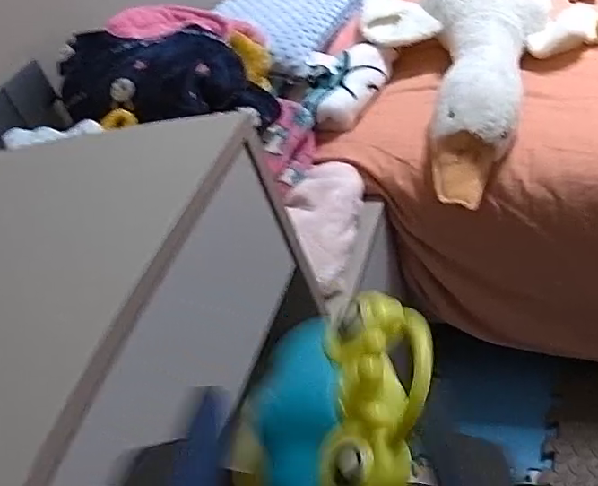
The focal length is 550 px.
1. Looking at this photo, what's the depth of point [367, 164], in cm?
84.1 cm
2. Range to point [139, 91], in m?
0.694 m
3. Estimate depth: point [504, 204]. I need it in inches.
30.0 in
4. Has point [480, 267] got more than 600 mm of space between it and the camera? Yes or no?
Yes
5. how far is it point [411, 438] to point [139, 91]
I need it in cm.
68.0 cm
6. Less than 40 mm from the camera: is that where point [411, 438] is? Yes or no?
No
